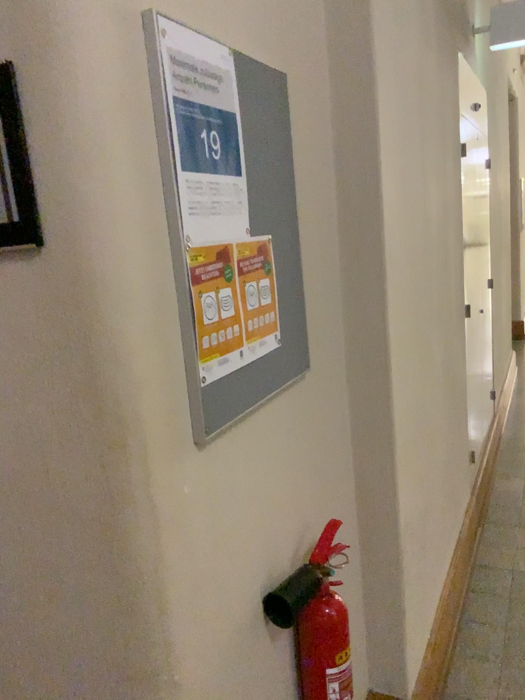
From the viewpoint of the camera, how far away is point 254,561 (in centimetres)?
110

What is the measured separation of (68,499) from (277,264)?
57cm

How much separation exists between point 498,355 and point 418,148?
198cm

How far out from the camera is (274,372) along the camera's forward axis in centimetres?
112

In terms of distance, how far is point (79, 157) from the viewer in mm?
704

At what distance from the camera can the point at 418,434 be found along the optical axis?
1978 millimetres

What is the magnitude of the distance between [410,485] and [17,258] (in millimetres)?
1289

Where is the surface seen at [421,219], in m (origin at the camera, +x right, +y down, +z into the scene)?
(0.54, -0.44, 2.02)

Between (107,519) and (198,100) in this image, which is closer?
(107,519)

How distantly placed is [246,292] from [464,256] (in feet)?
9.19

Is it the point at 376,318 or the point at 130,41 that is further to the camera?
the point at 376,318

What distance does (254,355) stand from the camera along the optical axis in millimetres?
1050

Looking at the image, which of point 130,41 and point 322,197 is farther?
point 322,197

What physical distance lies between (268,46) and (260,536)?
0.93 m

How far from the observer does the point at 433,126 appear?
215cm

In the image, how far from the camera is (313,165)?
134 cm

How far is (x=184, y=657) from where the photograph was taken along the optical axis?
88 centimetres

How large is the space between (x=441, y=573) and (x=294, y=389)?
4.30ft

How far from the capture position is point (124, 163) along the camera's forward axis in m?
0.75

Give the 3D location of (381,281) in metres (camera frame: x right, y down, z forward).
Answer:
(0.30, -0.17, 1.50)

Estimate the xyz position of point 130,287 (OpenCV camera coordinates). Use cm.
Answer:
(-17, -8, 76)

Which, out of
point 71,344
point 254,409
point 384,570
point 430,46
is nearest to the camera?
point 71,344

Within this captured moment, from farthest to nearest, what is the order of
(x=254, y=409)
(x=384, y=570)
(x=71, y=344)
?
(x=384, y=570) → (x=254, y=409) → (x=71, y=344)
